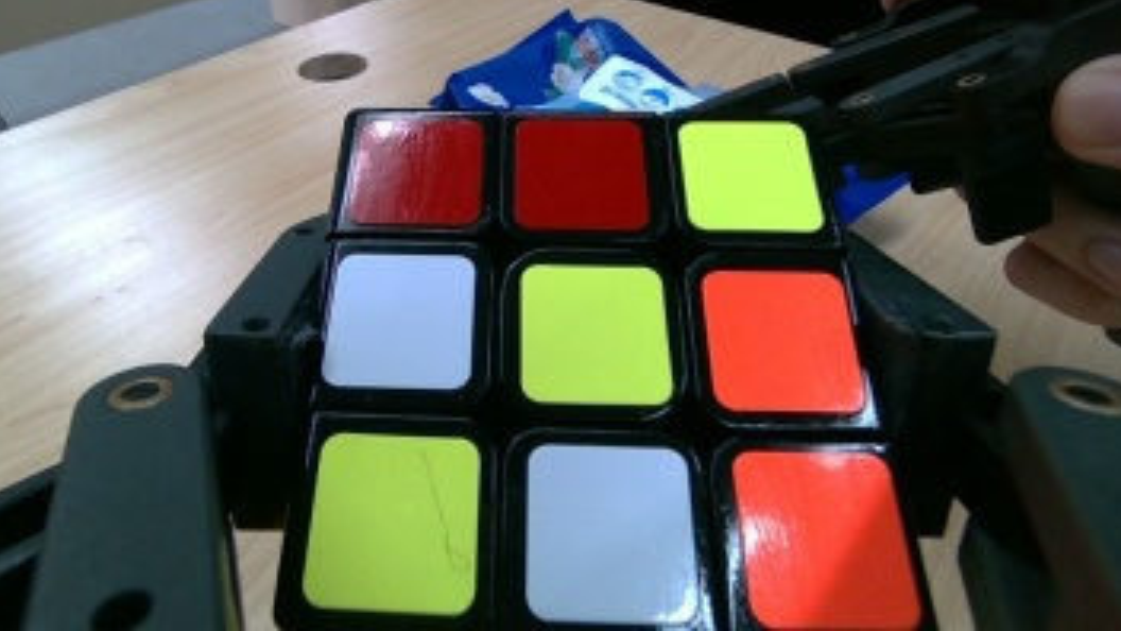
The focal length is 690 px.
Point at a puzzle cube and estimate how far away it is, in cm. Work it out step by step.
Location: (590, 377)
Opposite edges: (320, 368), (871, 368)
Size in the image = 871 − 320 = 551 px
Actual size ≈ 6.4 cm
Distance = focal length × actual size / size in the image = 690 × 6.4 / 551 = 8.0 cm
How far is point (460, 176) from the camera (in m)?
0.092
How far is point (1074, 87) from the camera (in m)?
0.136
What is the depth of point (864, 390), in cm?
7.8
